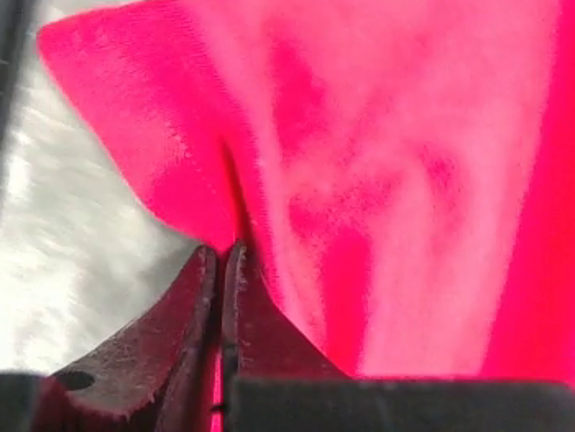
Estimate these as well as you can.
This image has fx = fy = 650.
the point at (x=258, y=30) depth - 13.5 centimetres.
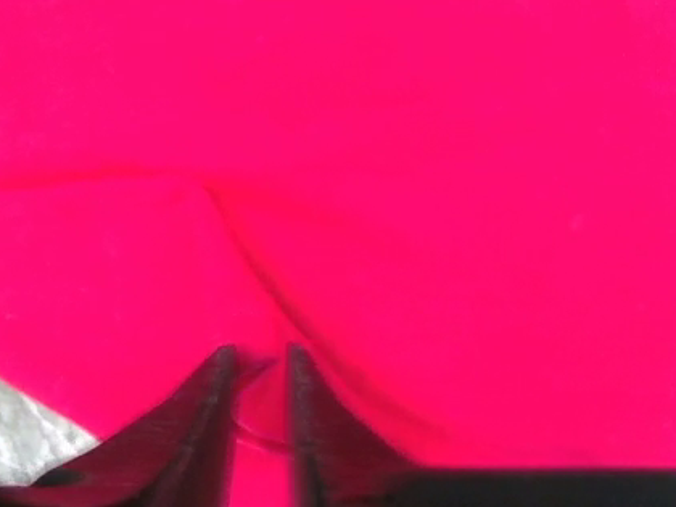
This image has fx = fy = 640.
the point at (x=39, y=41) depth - 17.4 centimetres.
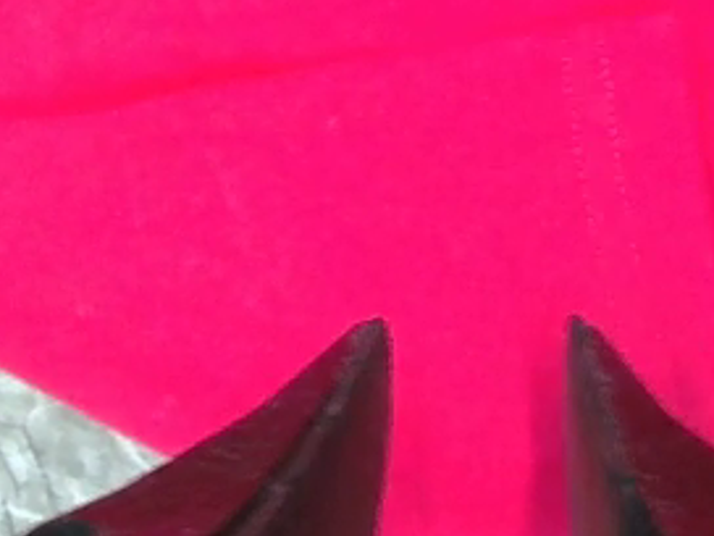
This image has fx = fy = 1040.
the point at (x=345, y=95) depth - 19.5 centimetres.
